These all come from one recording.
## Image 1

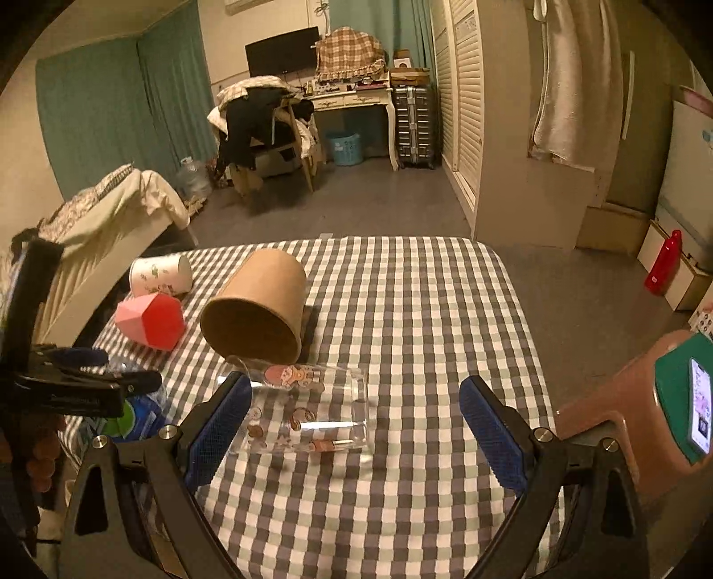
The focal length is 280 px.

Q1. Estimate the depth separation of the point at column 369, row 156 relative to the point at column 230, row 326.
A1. My estimate is 6.9 feet.

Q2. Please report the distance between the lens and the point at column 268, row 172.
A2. It's roughly 7.2 feet from the lens.

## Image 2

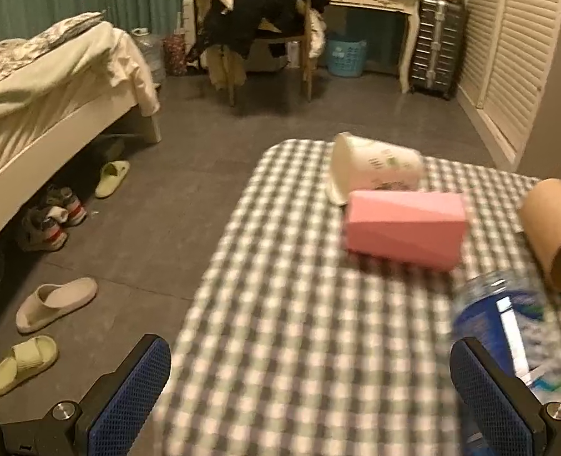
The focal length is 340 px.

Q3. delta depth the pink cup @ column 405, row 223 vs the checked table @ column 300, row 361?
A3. It's 0.1 feet farther away.

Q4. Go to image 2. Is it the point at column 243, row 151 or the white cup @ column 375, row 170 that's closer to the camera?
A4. The white cup @ column 375, row 170 is nearer the lens.

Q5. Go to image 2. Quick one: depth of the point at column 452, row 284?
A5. 0.9 feet, roughly.

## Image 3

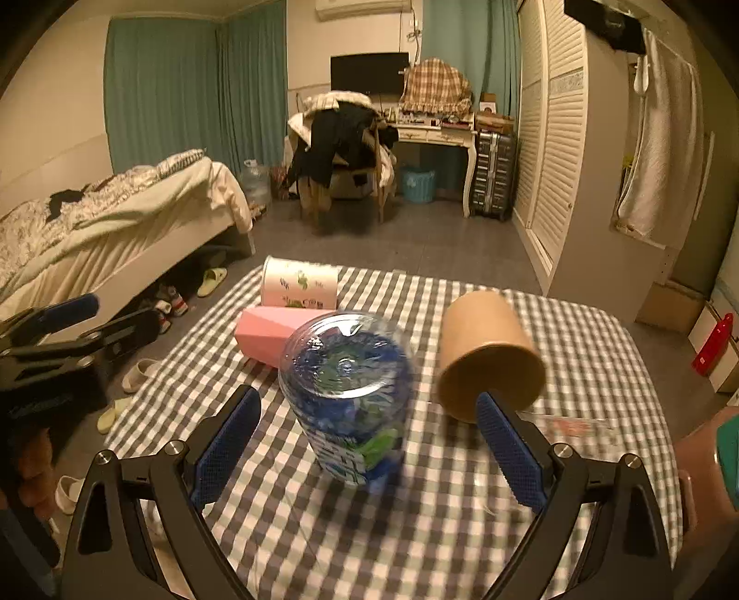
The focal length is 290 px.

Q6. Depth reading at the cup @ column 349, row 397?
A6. Roughly 0.4 feet.

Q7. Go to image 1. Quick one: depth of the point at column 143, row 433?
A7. I'd estimate 0.5 feet.

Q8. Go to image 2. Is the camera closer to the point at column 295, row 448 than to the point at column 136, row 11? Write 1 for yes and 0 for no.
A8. 1

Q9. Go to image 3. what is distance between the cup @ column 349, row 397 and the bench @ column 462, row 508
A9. Straight line: 0.4 feet.

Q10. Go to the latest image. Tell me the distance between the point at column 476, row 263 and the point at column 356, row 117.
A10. Somewhere around 3.5 feet.

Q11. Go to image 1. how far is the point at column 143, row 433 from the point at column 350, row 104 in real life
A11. 7.4 feet

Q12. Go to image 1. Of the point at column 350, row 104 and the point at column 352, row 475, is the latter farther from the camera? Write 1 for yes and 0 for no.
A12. 0

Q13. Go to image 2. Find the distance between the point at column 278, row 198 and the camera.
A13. Roughly 1.1 feet from the viewpoint.

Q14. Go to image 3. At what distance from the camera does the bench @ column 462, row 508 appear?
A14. About 0.5 feet from the camera.

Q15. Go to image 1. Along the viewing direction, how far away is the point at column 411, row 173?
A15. Maybe 6.5 feet.

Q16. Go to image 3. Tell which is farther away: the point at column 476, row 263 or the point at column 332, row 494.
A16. Looks like the point at column 476, row 263.

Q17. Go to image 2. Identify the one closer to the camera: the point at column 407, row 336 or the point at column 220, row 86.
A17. Looks like the point at column 407, row 336.

